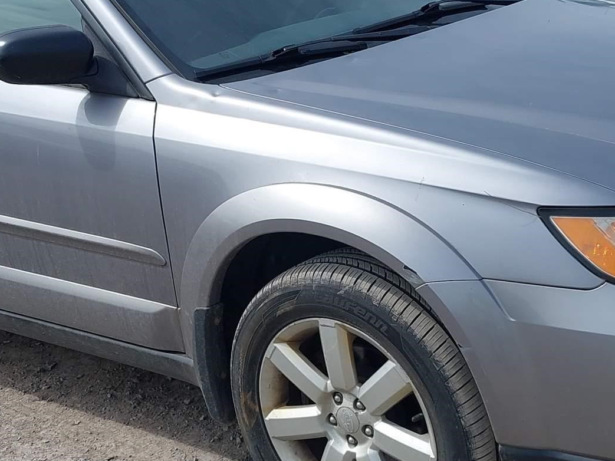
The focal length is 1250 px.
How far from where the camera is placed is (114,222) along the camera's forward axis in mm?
3484

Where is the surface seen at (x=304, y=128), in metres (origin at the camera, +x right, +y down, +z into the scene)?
(-0.01, -0.25, 3.07)

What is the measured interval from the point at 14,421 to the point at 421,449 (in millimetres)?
1764

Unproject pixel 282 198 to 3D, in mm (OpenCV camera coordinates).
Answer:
(-60, -78, 3045)

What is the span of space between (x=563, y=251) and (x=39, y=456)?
78.3 inches

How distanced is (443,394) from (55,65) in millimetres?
1350

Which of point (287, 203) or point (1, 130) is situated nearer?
point (287, 203)

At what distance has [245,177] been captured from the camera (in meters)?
3.13

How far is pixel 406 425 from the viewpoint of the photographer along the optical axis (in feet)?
10.1

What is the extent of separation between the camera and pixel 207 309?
333cm

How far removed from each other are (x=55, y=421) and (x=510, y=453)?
1870 millimetres

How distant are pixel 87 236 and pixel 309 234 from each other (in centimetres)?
80

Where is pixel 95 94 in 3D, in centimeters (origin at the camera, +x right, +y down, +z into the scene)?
(-59, -38, 348)

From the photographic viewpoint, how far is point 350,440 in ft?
10.2

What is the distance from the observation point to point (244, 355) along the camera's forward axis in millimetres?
3240

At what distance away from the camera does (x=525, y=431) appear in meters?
2.78

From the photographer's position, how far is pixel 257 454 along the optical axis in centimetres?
335

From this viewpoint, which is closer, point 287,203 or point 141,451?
point 287,203

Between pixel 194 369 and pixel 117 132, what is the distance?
688 millimetres

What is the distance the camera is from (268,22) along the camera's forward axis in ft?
12.0
